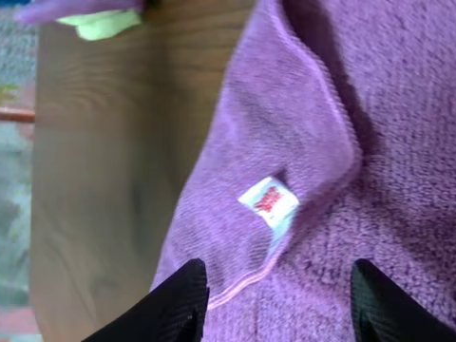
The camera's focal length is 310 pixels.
[request] In a vertically flipped version of this photo, is the lime-green cloth @ (100, 25) on the right or left?
A. left B. right
[reply] A.
[request] Suppose the planner flips the frame vertically. Which side, left or right, holds the lime-green cloth @ (100, 25)?
A. right B. left
[reply] B.
